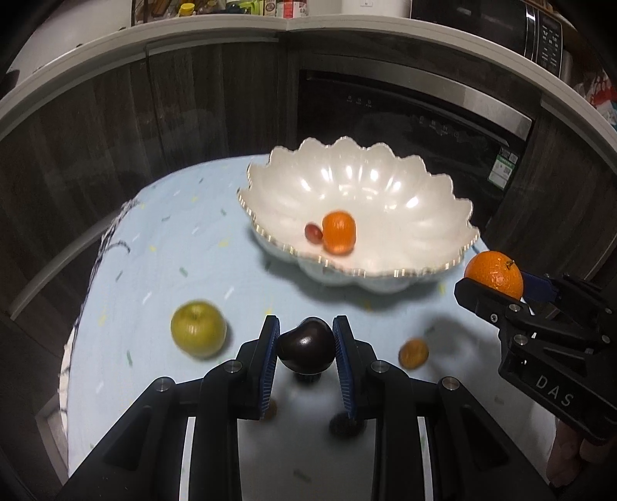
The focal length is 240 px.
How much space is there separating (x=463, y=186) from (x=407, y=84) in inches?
9.99

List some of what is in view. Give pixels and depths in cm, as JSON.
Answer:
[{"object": "dark purple plum-like fruit", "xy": [307, 346], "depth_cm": 10.4}, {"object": "red grape", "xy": [313, 232], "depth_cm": 26.2}]

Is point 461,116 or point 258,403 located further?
point 461,116

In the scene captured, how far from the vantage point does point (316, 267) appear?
0.182 meters

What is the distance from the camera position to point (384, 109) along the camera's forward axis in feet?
1.434

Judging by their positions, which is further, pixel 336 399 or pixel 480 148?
pixel 480 148

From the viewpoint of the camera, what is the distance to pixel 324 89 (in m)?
0.497

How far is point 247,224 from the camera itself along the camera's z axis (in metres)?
0.299

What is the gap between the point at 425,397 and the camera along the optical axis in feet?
0.198

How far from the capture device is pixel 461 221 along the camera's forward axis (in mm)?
240

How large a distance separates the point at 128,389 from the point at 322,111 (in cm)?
69.1

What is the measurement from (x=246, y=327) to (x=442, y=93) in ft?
1.734

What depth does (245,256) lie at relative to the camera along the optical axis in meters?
0.263

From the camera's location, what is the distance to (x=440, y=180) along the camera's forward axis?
28.7 centimetres

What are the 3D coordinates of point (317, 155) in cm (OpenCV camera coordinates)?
(2.0, -16.6, 34.1)

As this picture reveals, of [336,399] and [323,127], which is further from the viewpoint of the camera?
[323,127]

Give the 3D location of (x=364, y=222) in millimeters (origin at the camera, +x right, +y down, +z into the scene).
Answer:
(79, -52, 301)

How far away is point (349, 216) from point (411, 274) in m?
0.107
